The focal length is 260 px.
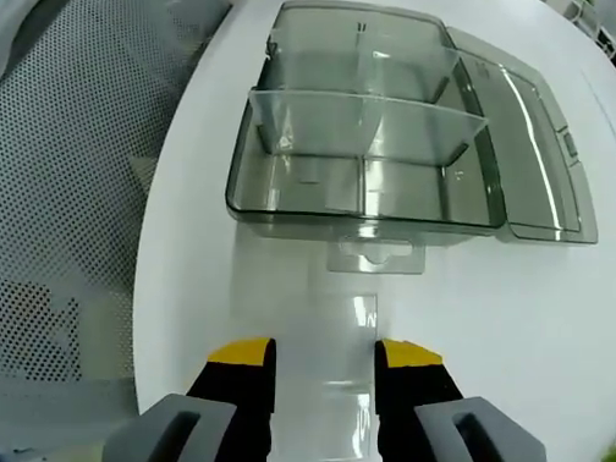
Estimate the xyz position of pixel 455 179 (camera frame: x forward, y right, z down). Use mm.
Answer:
(126, 82, -29)

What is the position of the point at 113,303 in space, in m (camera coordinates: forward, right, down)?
(0.131, -0.131, 0.049)

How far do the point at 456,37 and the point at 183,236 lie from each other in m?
0.235

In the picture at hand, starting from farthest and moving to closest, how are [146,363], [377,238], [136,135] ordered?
[136,135]
[146,363]
[377,238]

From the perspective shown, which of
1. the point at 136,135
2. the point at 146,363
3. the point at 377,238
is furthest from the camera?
the point at 136,135

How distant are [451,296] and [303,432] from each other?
0.362 feet

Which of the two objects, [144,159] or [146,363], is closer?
[146,363]

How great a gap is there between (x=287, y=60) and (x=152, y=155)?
0.125 m

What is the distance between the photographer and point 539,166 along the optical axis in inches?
4.55

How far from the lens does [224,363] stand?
8.1 cm

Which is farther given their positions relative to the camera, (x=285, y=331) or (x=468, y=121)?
(x=285, y=331)

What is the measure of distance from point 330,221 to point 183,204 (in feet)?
0.325

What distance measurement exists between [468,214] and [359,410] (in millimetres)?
117

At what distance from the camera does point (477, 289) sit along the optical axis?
0.402 feet

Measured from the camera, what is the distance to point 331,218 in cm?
8.8

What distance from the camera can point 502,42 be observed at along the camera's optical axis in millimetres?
182

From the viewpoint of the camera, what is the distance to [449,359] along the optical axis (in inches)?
4.49

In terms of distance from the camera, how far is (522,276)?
12.1cm

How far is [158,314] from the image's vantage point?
5.01 inches

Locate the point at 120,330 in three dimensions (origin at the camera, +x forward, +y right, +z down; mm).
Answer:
(131, -128, 67)

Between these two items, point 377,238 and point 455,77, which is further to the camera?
point 455,77

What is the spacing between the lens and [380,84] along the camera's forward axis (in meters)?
0.158

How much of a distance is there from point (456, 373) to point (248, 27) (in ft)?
1.051
